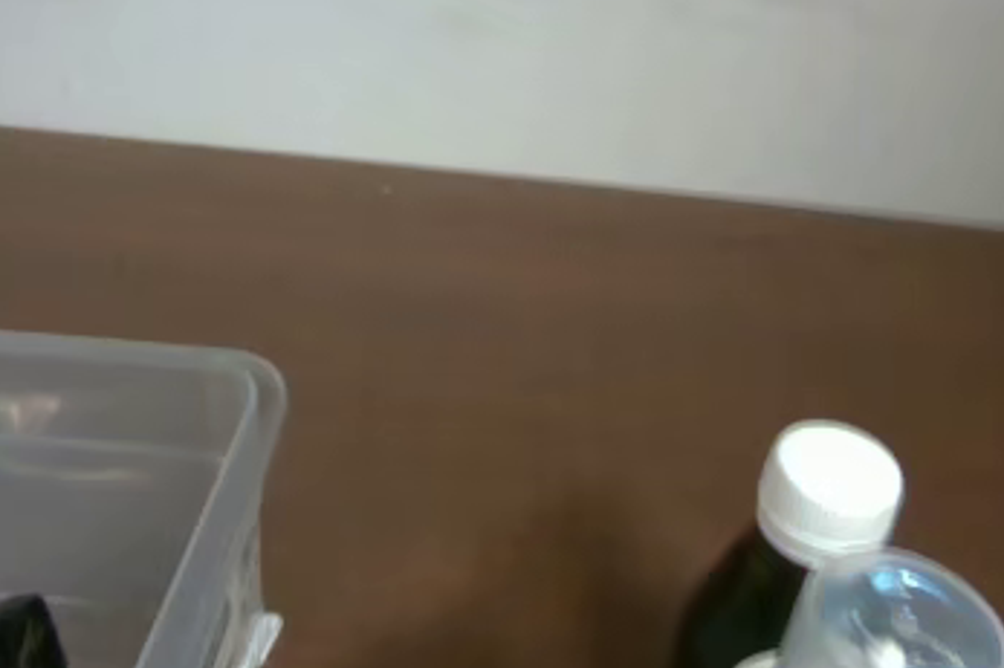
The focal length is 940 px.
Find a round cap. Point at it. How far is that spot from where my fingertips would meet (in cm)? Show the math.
Where the fingertips would meet: at (513, 648), depth: about 9.5 cm
Round cap: at (828, 498), depth: about 20.9 cm
Ahead = object depth - fingertip depth = 20.9 - 9.5 = 11.4 cm
Right of the fingertips: about 7.0 cm
Down from the fingertips: about 0.9 cm
Distance = sqrt(ahead^2 + right^2 + down^2) = sqrt(11.4^2 + 7.0^2 + 0.9^2) = 13.4 cm
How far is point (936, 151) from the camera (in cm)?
59.4
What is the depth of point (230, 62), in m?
0.608
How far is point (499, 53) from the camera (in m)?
0.591
